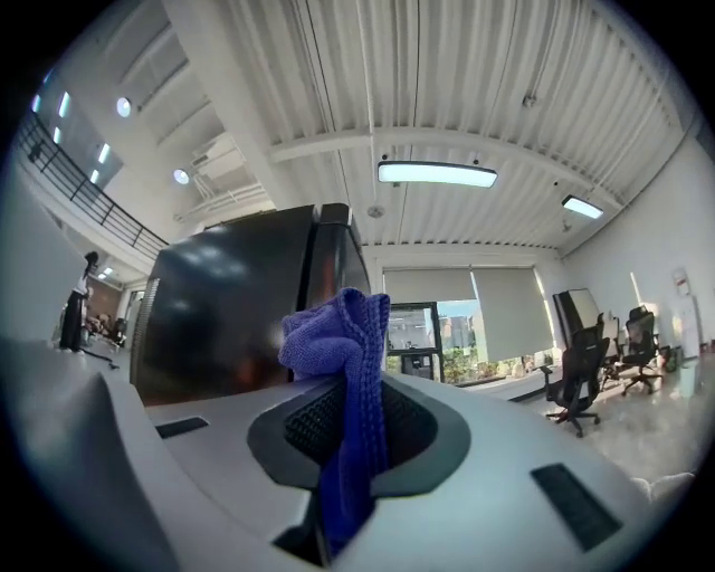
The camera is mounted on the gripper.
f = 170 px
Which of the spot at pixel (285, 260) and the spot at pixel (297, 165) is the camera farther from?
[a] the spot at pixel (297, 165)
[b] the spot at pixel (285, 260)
[a] the spot at pixel (297, 165)
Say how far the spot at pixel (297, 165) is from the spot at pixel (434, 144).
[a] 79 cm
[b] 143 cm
[b] 143 cm
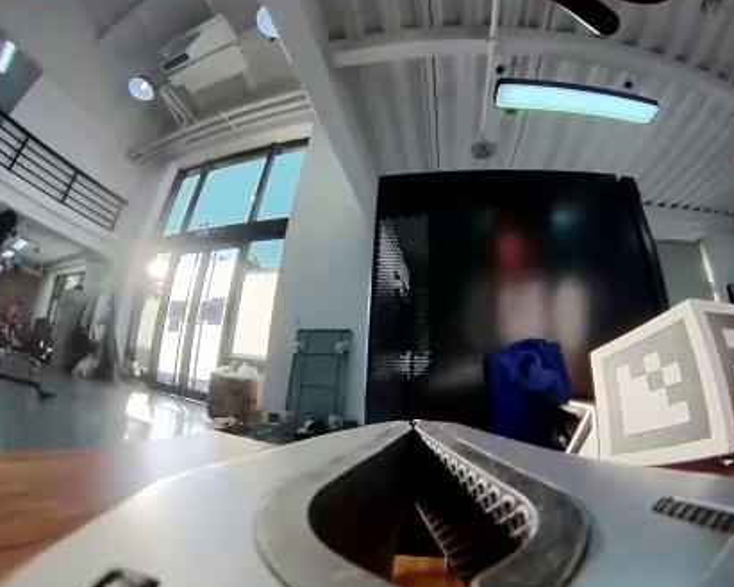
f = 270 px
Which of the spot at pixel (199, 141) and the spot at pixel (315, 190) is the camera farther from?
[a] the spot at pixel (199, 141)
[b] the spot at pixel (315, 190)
[a] the spot at pixel (199, 141)
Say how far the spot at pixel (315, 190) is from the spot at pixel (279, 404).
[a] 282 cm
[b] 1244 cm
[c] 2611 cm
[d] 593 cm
[a] 282 cm
